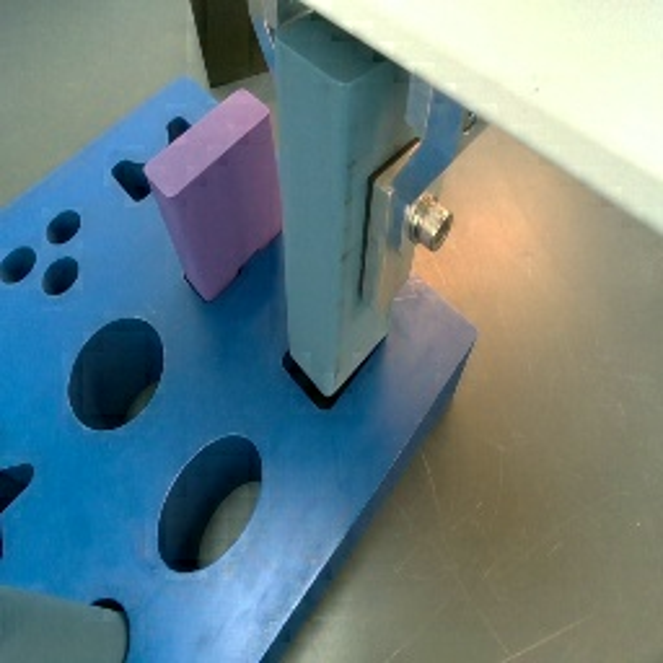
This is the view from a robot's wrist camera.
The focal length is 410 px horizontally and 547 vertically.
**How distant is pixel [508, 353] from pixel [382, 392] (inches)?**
4.0in

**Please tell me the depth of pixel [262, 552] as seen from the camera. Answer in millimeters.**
148mm

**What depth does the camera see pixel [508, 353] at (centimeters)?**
23.2cm

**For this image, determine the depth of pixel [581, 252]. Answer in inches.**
10.2in

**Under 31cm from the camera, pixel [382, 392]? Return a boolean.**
true

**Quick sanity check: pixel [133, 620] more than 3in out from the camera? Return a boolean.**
true

